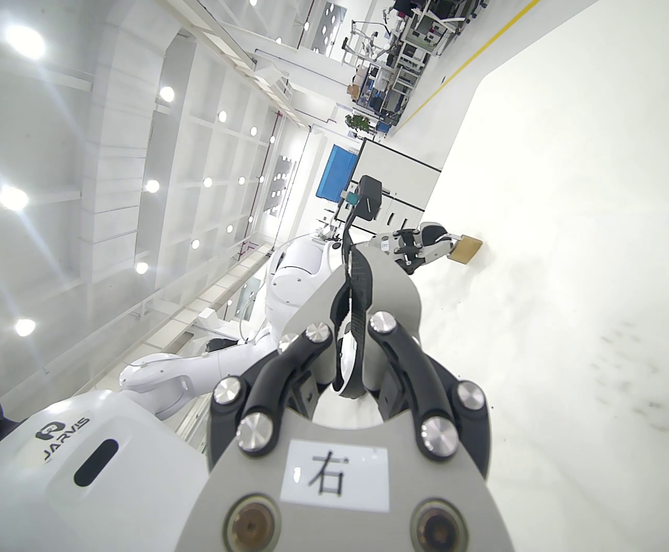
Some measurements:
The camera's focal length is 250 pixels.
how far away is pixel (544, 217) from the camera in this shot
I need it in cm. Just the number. 27.1
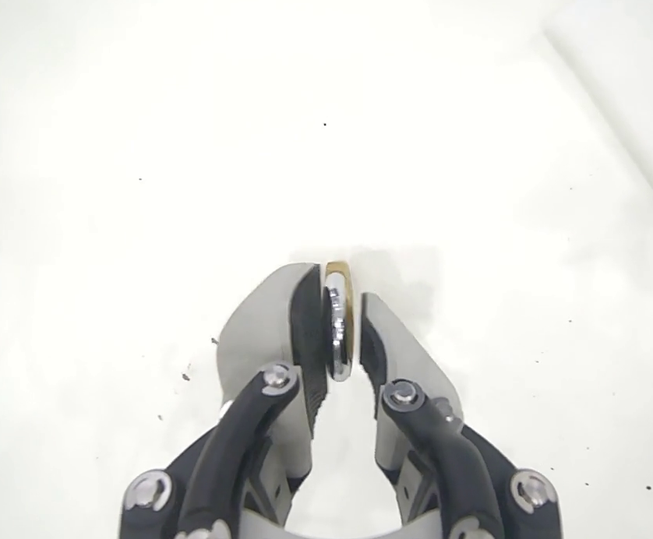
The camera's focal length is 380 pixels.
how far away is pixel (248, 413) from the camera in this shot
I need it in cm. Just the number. 7.5
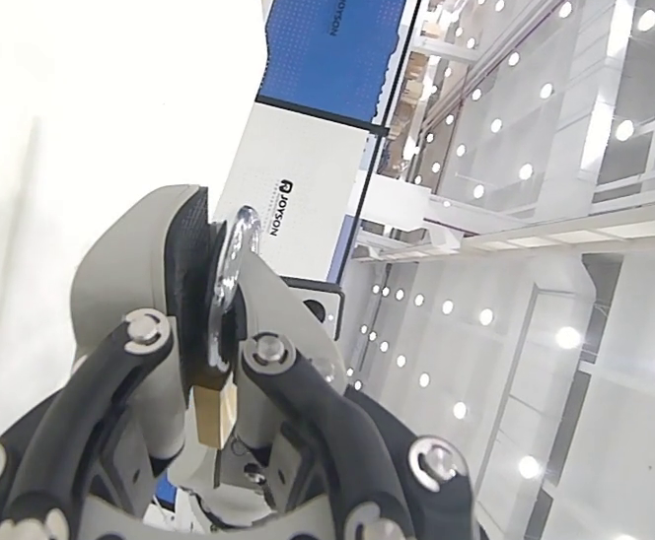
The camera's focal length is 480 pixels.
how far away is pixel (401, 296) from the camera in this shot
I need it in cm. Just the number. 733.3
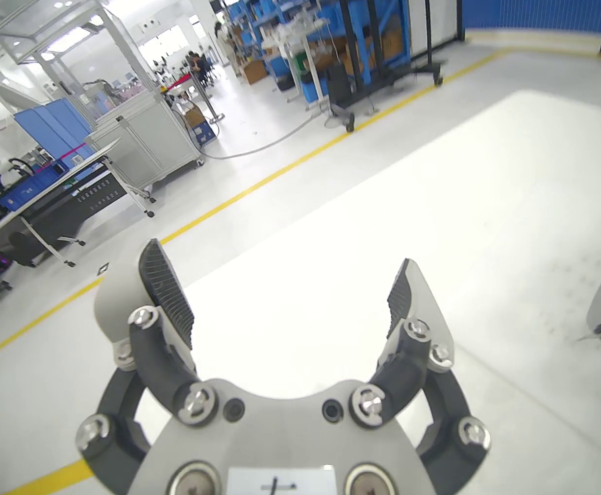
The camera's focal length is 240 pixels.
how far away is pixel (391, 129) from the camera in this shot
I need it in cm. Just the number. 188.1
